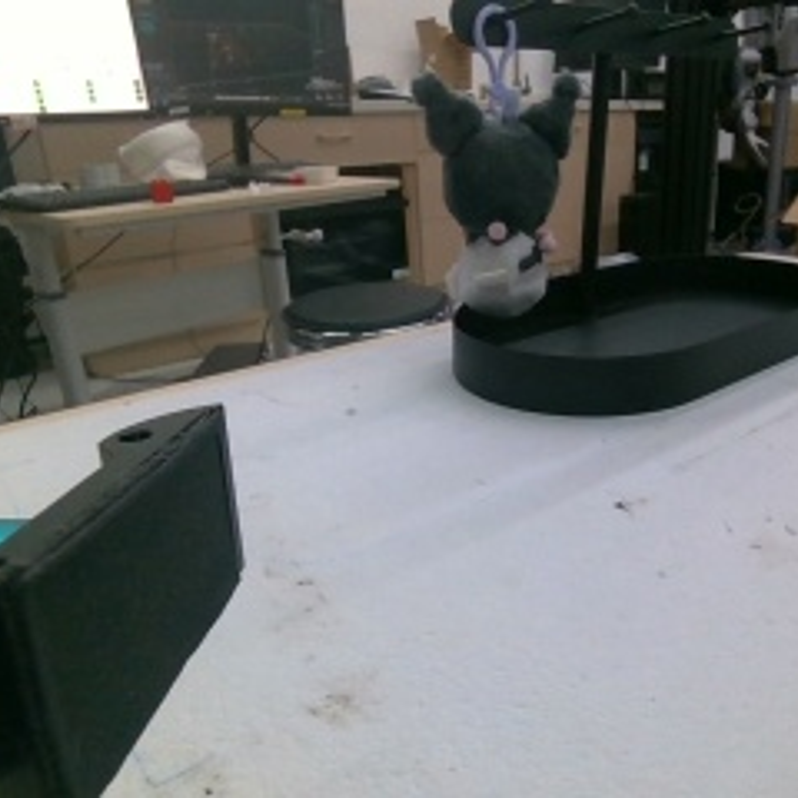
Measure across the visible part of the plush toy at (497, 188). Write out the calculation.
True size ≈ 10.4 cm
Edges: (497, 118), (497, 314)
Size in the image = 314 − 118 = 196 px
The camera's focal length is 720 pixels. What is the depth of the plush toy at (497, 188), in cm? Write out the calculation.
Depth = focal length × true size ÷ size in the image = 720 × 10.4 ÷ 196 = 38.2 cm
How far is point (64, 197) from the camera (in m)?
1.331
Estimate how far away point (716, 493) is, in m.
0.269
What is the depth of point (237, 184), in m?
1.639
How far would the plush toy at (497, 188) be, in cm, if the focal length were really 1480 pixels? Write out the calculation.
Depth = focal length × true size ÷ size in the image = 1480 × 10.4 ÷ 196 = 78.5 cm
